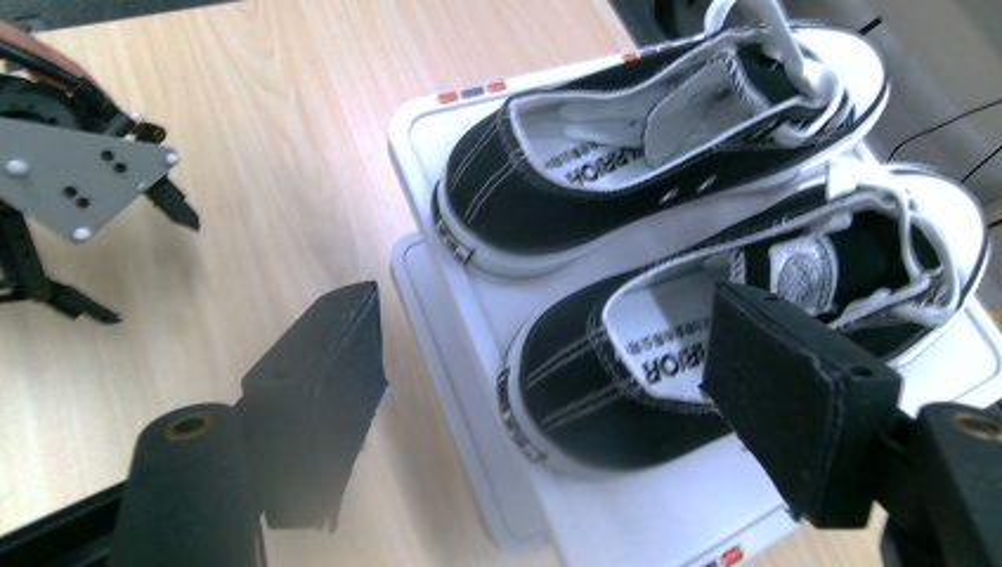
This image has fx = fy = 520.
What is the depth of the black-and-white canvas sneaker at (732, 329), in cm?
20.8
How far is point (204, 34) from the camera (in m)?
0.442
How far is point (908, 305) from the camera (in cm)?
19.9
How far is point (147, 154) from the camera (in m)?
0.254
